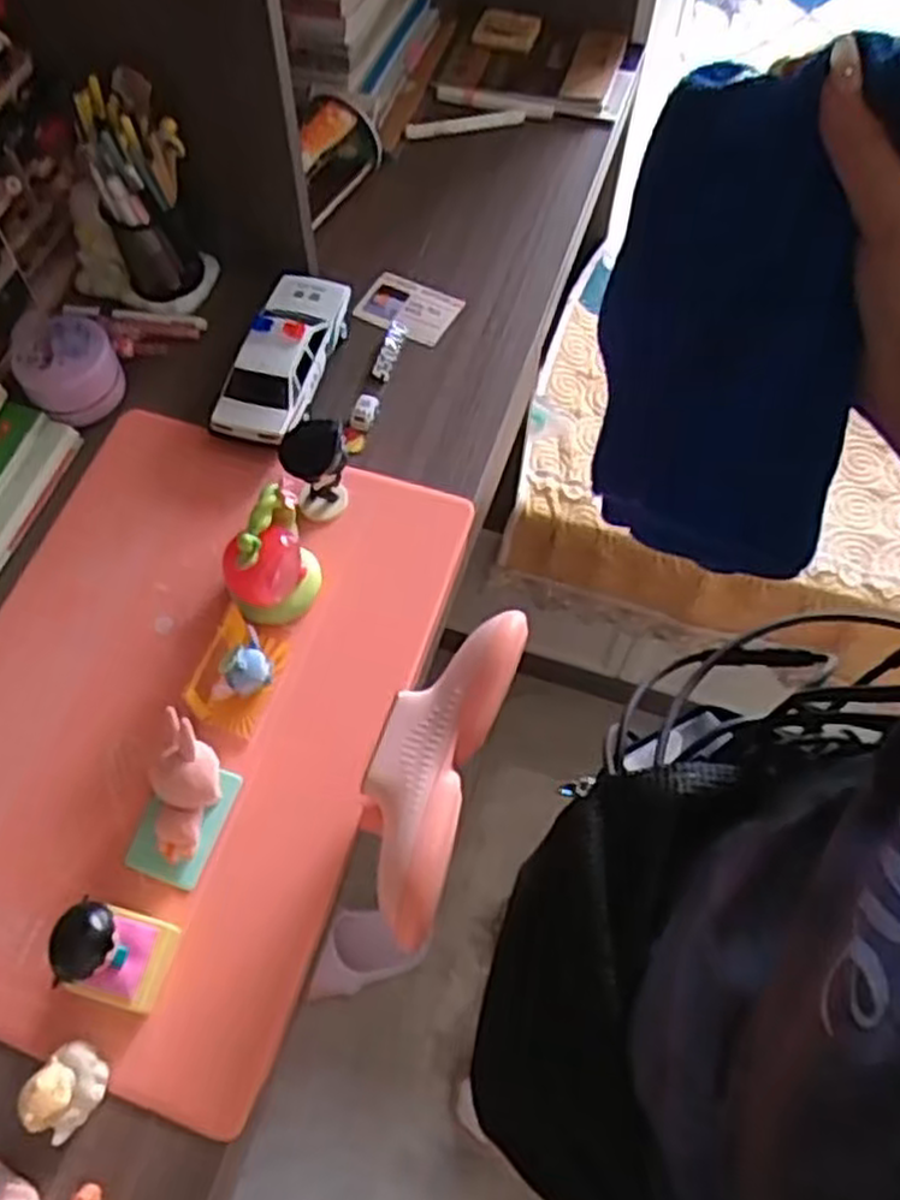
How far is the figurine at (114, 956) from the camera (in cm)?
52.1
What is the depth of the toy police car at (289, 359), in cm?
75.9
